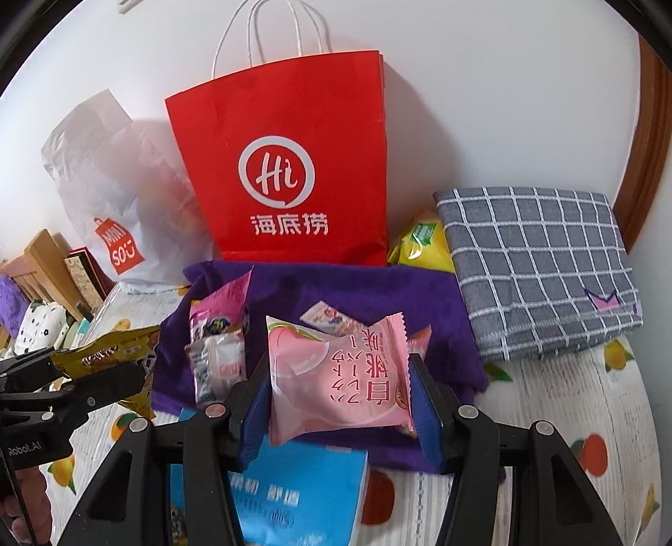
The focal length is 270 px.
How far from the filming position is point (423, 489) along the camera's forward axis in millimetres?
163

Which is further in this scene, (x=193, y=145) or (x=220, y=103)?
(x=193, y=145)

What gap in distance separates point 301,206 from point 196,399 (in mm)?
231

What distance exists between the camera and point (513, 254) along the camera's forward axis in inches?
11.28

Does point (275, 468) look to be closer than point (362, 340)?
No

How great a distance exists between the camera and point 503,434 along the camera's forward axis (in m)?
0.06

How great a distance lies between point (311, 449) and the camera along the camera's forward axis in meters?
0.16

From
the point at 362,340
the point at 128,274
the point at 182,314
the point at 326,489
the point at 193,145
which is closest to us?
the point at 362,340

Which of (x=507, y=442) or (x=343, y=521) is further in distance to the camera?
(x=343, y=521)

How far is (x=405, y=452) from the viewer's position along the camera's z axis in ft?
0.54

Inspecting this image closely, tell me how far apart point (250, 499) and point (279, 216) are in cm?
27.6

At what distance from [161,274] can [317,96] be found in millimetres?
320

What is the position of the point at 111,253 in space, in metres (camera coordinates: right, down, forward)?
(-0.360, -0.037, 0.325)

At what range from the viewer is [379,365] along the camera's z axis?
10.2 centimetres

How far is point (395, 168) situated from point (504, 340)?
259 millimetres

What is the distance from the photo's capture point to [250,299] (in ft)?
1.11

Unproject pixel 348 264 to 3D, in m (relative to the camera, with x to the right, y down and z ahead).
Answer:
(0.015, -0.010, 0.327)

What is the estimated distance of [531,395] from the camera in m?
0.20

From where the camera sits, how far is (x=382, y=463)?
175 mm

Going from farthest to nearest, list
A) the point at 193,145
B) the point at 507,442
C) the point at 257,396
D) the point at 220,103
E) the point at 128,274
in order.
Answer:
1. the point at 128,274
2. the point at 193,145
3. the point at 220,103
4. the point at 257,396
5. the point at 507,442

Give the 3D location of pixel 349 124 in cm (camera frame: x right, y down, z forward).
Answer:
(1.1, -13.6, 22.3)

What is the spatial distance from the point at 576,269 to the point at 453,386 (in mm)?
263
